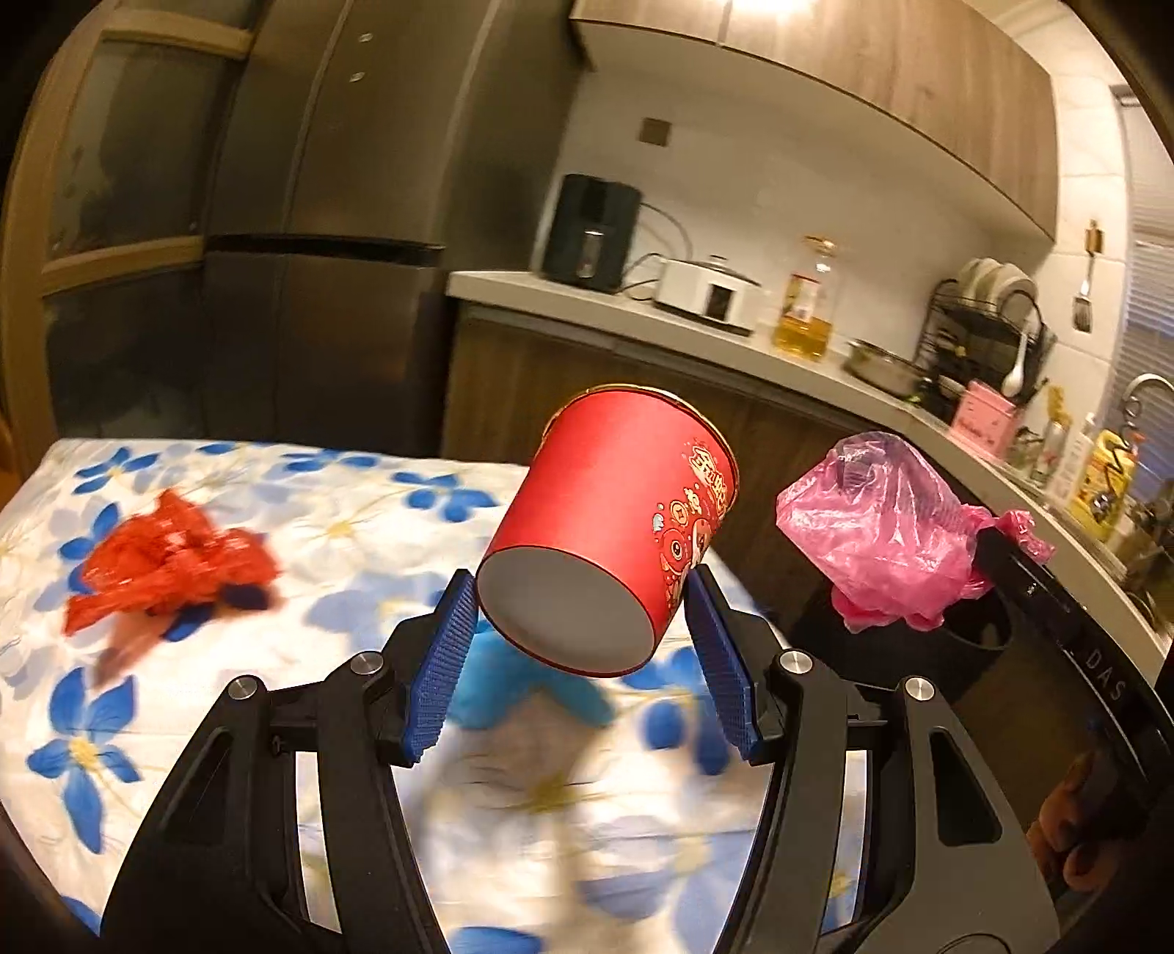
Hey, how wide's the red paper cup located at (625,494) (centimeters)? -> 5.0 centimeters
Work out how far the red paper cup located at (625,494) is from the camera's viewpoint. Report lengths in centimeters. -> 11.4 centimeters
